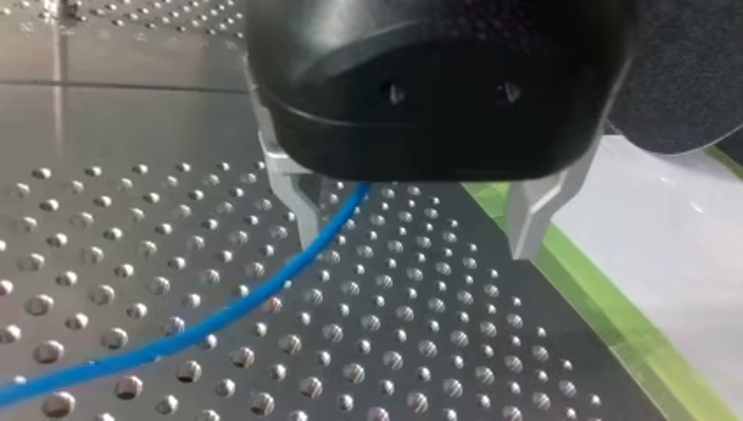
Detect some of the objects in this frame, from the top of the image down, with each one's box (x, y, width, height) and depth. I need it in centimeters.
1. blue cable: [0, 182, 372, 227], 17.3 cm
2. green tape: [464, 184, 274, 237], 28.6 cm

